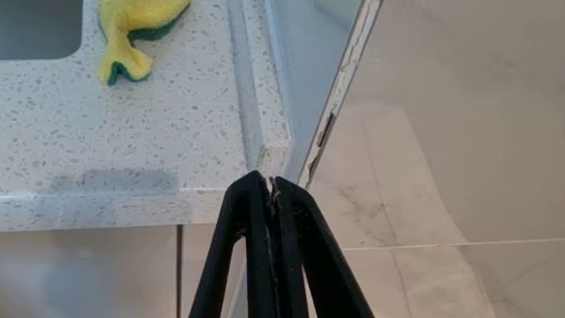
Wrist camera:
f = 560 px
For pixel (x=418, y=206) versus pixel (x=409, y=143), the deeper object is pixel (x=418, y=206).
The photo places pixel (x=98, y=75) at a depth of 0.329 m.
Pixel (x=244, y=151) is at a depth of 0.322 m.
